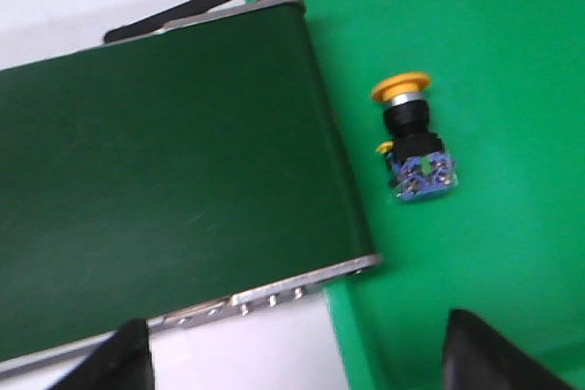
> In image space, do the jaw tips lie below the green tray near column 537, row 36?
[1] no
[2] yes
[2]
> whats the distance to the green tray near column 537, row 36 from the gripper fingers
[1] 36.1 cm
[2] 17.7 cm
[1]
